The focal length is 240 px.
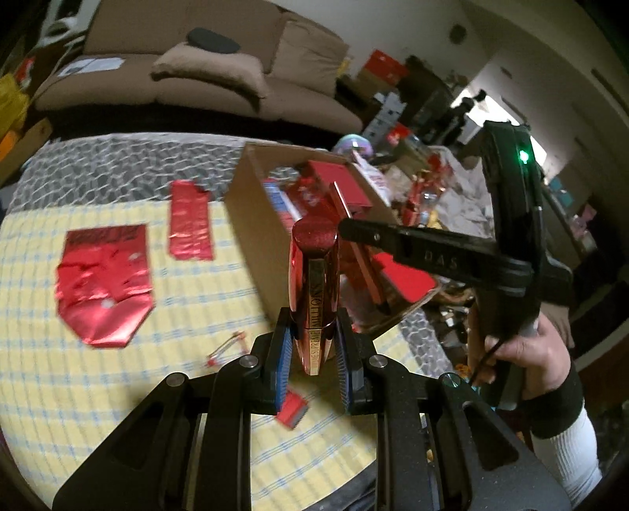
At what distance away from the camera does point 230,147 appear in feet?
1.844

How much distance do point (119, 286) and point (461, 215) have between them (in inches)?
61.80

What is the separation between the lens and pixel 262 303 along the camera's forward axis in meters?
0.364

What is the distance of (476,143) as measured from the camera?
1.542 meters

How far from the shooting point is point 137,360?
0.217 m

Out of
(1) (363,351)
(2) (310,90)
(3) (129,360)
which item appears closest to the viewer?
(1) (363,351)

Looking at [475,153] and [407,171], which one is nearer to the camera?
[407,171]

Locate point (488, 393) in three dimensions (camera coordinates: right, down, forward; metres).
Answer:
(0.140, 0.111, 0.131)

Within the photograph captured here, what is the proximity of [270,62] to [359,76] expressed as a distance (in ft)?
3.445

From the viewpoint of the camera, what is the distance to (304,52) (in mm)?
1209

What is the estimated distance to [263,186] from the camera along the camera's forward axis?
31.1 cm

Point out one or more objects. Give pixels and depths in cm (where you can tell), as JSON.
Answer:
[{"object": "thin red-tipped stick", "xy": [228, 347], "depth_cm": 29.5}, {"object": "shiny red mascara tube", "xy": [314, 283], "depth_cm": 8.6}, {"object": "cardboard box", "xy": [251, 219], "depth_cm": 35.1}, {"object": "yellow checked tablecloth", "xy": [117, 373]}, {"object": "small red packet", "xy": [293, 411], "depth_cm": 28.0}]

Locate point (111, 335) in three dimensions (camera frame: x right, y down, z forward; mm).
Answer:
(-246, 99, 207)

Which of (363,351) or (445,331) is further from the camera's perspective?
(445,331)

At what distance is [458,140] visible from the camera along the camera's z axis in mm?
2921

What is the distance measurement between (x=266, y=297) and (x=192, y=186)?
256 mm

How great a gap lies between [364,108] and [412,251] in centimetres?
166.9

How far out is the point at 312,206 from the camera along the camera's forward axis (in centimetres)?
43.4
